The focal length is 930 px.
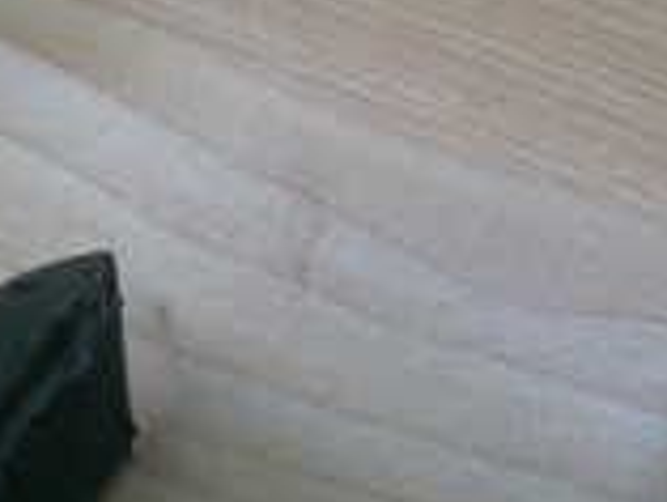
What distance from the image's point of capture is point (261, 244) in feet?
0.383

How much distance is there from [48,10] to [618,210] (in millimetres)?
86

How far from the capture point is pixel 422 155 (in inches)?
4.81

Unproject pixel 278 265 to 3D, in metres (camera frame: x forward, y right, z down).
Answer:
(0.115, -0.007, 0.002)

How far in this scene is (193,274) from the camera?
0.115 meters

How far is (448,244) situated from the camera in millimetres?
116

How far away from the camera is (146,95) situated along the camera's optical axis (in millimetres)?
128

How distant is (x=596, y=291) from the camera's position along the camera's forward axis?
0.367ft

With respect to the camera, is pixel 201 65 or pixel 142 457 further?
pixel 201 65

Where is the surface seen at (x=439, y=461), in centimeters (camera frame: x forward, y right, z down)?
(10.3, 1.2, 2.3)

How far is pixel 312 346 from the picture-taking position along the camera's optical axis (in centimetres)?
11.0

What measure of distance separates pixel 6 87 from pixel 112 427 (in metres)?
0.064

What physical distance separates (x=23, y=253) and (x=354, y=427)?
4.7 cm

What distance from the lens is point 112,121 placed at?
126 millimetres

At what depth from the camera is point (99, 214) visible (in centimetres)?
11.9

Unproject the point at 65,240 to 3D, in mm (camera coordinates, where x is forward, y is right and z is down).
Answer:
(118, -33, -1)

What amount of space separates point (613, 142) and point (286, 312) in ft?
0.163

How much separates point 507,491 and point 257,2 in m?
0.078
